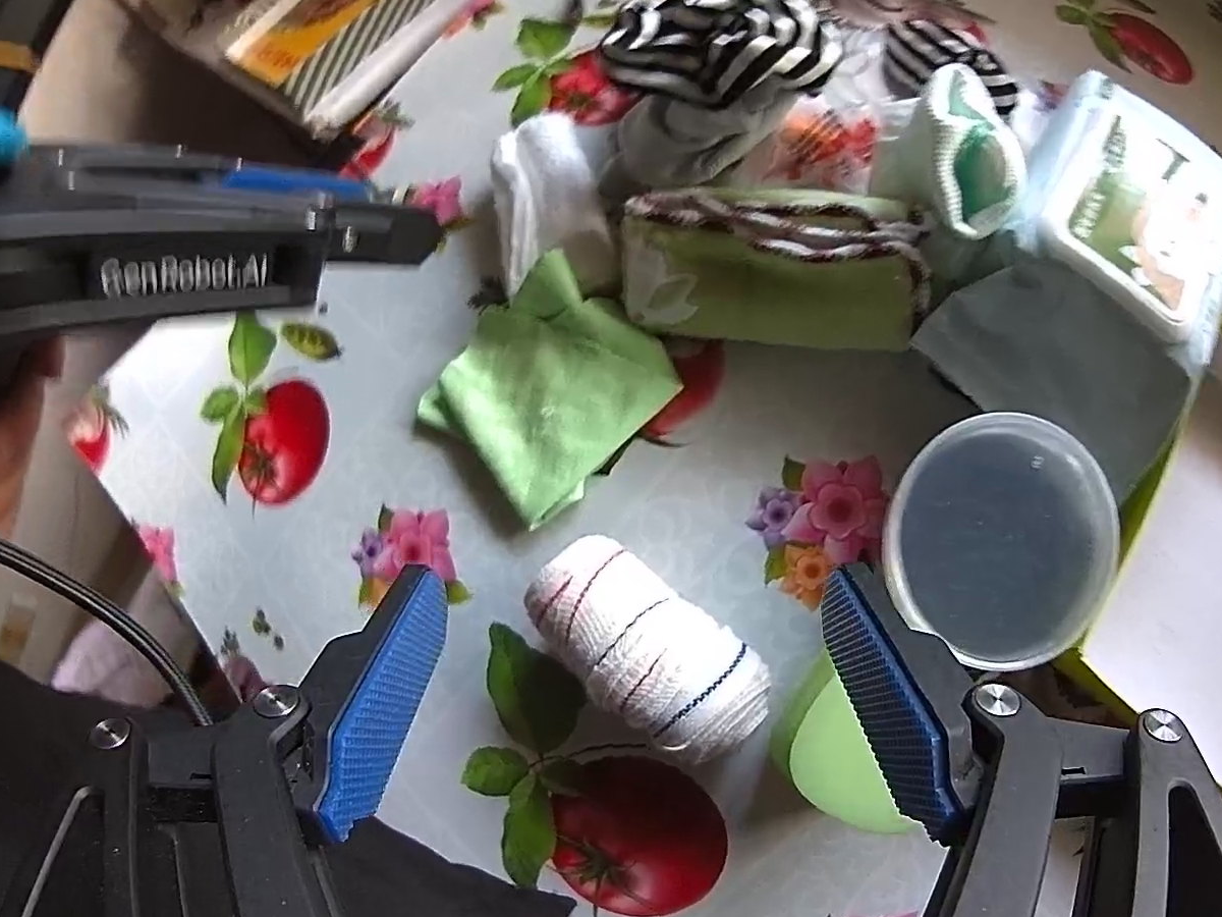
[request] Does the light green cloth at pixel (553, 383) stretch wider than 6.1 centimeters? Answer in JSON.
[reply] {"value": true}
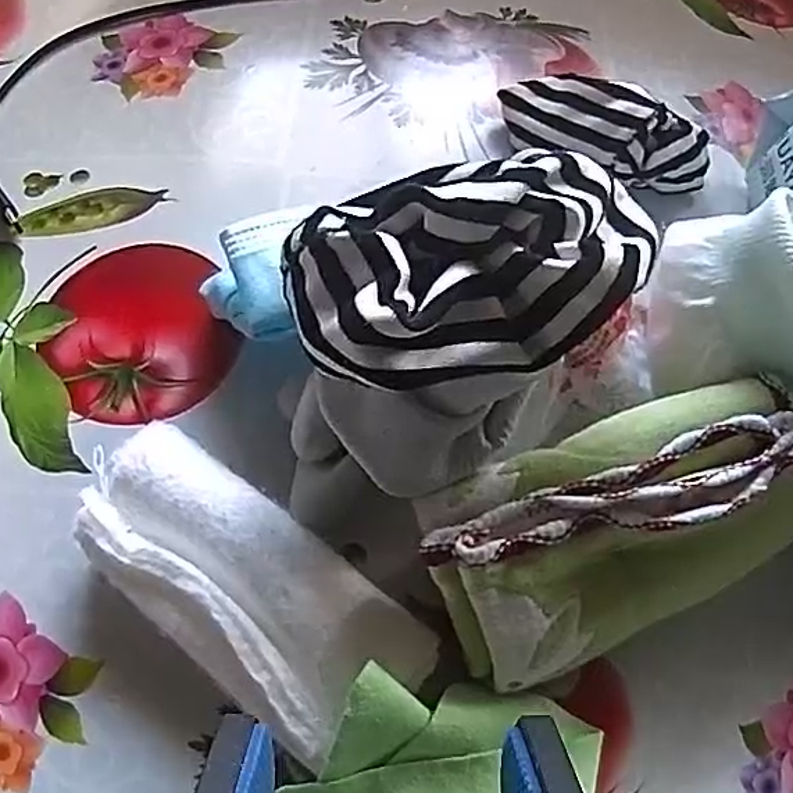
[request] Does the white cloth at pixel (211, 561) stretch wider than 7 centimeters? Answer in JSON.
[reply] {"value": false}
